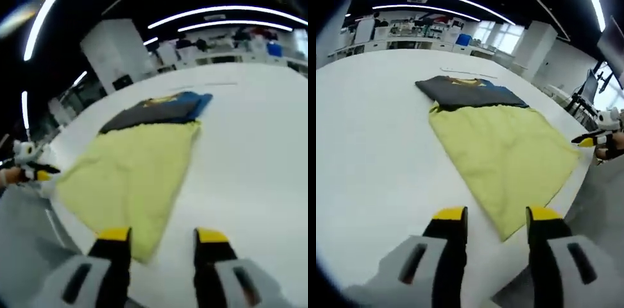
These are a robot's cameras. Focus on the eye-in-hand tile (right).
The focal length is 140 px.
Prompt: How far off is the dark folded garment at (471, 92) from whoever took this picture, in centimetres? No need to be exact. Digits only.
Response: 35

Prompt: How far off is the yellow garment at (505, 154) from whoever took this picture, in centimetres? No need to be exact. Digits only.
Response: 23

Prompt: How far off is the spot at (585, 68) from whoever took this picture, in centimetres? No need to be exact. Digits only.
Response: 270

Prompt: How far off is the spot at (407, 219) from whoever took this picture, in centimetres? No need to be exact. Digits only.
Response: 12

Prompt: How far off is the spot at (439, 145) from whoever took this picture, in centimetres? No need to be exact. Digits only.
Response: 20

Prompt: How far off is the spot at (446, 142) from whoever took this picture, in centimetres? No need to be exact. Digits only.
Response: 21

